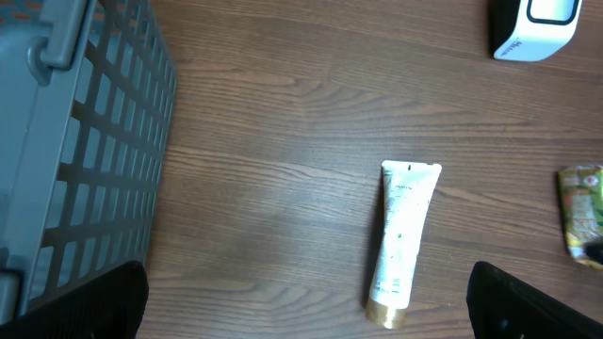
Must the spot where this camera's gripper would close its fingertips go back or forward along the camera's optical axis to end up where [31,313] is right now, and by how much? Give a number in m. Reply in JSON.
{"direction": "back", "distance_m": 0.031}

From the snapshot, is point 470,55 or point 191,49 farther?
point 470,55

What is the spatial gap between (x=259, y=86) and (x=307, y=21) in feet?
0.40

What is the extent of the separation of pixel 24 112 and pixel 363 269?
1.579 feet

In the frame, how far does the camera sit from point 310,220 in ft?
1.36

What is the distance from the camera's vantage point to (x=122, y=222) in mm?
259

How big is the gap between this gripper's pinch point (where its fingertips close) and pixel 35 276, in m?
0.15

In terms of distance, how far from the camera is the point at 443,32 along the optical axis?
1.537 ft

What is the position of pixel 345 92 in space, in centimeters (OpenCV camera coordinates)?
(6.1, -11.2, 44.0)

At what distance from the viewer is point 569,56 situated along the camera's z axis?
19.18 inches

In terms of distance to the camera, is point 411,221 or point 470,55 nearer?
point 411,221

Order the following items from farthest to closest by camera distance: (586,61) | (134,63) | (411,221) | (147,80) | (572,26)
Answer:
(586,61) → (572,26) → (411,221) → (147,80) → (134,63)

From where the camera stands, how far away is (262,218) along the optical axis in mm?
407

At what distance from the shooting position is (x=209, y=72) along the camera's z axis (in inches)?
16.58

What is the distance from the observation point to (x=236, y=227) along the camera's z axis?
402mm

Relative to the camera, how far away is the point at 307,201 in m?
0.42

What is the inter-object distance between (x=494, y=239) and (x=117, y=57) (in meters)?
0.50

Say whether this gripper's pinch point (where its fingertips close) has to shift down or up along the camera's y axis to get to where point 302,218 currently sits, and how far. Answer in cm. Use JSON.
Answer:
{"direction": "down", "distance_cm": 3.2}

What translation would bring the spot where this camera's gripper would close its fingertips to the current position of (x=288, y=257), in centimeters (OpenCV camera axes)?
(-1.8, 8.2, 31.0)

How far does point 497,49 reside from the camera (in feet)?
1.49

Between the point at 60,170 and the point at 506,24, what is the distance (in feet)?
1.80

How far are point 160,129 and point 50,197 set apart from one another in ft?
0.69

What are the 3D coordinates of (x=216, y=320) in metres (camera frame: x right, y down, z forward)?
(-0.110, 0.191, 0.387)

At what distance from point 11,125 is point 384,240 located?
1.606ft

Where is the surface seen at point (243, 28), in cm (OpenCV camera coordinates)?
(-8.5, -20.2, 43.4)

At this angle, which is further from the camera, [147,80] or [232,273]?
[232,273]

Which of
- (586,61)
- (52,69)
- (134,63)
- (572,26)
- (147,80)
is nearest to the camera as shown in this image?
(52,69)
